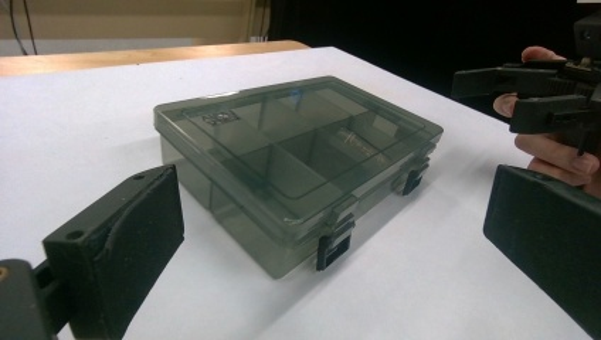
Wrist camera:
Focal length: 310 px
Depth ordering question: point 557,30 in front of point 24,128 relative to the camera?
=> no
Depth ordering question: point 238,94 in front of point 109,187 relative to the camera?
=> no
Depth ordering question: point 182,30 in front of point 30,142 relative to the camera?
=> no
